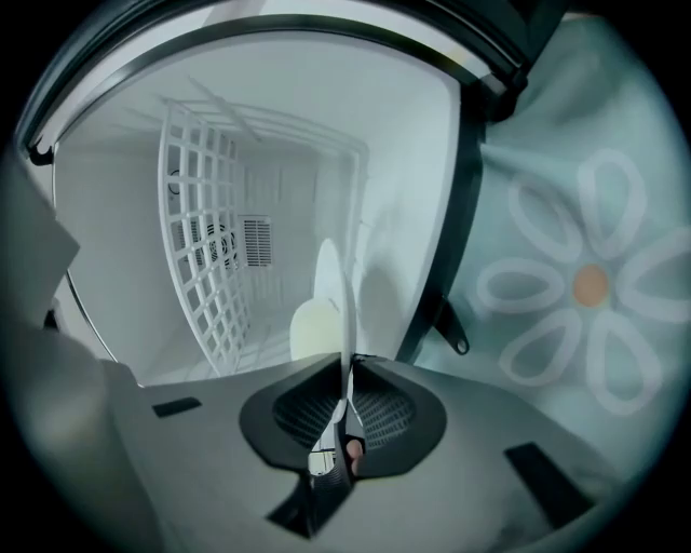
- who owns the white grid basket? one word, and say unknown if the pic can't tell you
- Unknown
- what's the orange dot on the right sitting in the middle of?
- It's in the middle of a flower design with white-outlined petals.
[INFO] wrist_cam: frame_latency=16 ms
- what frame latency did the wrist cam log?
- The wrist cam logged a frame latency of 16 ms.
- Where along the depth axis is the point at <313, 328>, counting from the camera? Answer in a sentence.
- The camera sees the point at <313, 328> at a depth of 5.3 inches.
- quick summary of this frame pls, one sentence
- A fisheye gripper view looks into a white compartment holding a white grid basket, with a teal flower-patterned surface off to the right.
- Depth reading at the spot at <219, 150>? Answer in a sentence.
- Judging by eye, the spot at <219, 150> is 5.5 inches from the camera.
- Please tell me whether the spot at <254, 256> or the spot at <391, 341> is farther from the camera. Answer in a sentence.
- Comparing the spot at <254, 256> with the spot at <391, 341>, the object at greater depth is the spot at <254, 256>.
